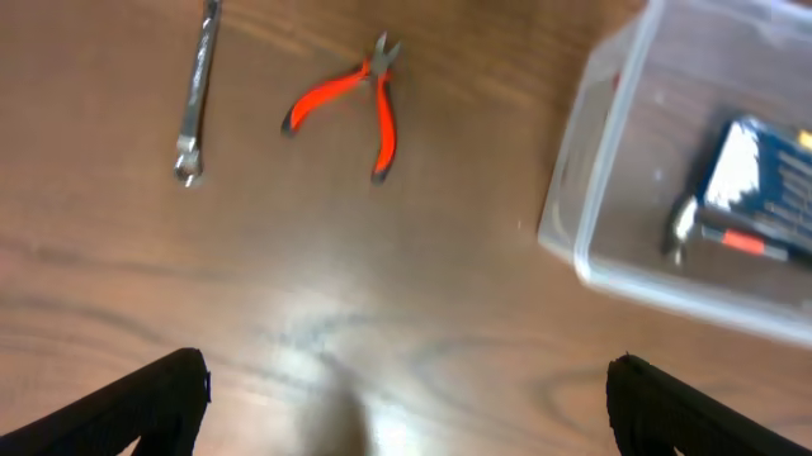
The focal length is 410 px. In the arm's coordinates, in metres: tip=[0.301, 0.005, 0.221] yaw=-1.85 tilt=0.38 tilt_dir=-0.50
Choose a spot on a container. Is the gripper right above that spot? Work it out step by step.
Container: pixel (596, 190)
Spot straight below the gripper: (382, 244)
Offset right in the picture ≈ 0.121 m
Offset up in the picture ≈ 0.044 m
Picture right, in the arm's axes = (cos(yaw), sin(yaw)) = (cos(-1.85), sin(-1.85)) = (-0.276, -0.961)
Picture up, in the arm's axes = (-sin(yaw), cos(yaw)) = (0.961, -0.276)
Move = offset right × picture right + offset up × picture up = 0.121 × (-0.276, -0.961) + 0.044 × (0.961, -0.276) = (0.009, -0.128) m
Goal = tip + move = (0.301, 0.005) + (0.009, -0.128) = (0.310, -0.123) m
Length of the move = √(0.009² + (-0.128)²) = 0.128 m
Lined up (within 0.02 m)? 0.128 ≥ 0.02, so no
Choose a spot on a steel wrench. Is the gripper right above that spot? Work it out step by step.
Steel wrench: pixel (197, 89)
Spot straight below the gripper: (382, 244)
Offset right in the picture ≈ -0.138 m
Offset up in the picture ≈ 0.118 m
Picture right, in the arm's axes = (cos(yaw), sin(yaw)) = (cos(-1.85), sin(-1.85)) = (-0.276, -0.961)
Picture up, in the arm's axes = (-sin(yaw), cos(yaw)) = (0.961, -0.276)
Move = offset right × picture right + offset up × picture up = -0.138 × (-0.276, -0.961) + 0.118 × (0.961, -0.276) = (0.151, 0.100) m
Goal = tip + move = (0.301, 0.005) + (0.151, 0.100) = (0.452, 0.105) m
Length of the move = √(0.151² + 0.100²) = 0.181 m
Lined up (within 0.02 m)? 0.181 ≥ 0.02, so no
